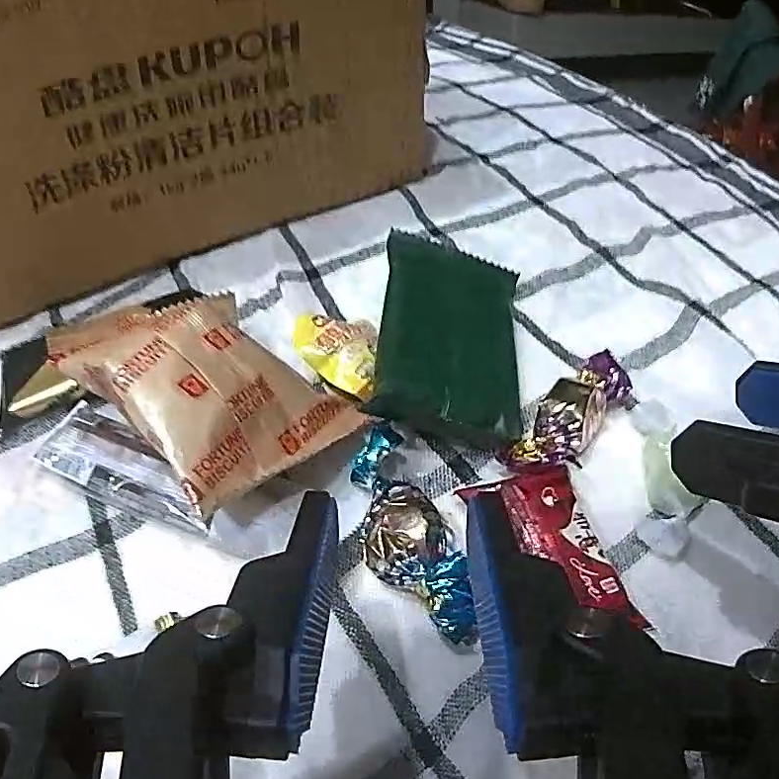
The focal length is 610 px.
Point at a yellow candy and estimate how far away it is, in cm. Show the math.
Position in the image: (340, 351)
Edge pixels: (295, 351), (375, 364)
Size in the image = sqrt((375 - 295)^2 + (364 - 351)^2) = 81 px
Physical size ≈ 2.5 cm
Distance = focal length * physical size / size in the image = 610 * 2.5 / 81 = 18.8 cm
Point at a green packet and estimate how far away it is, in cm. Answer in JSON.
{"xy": [449, 336], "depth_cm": 19.6}
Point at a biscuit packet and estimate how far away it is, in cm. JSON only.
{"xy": [212, 395], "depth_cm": 15.1}
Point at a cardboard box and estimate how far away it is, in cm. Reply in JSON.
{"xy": [152, 119], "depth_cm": 20.6}
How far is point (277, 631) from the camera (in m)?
0.080
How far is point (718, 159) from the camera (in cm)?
33.5
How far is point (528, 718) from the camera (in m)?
0.065
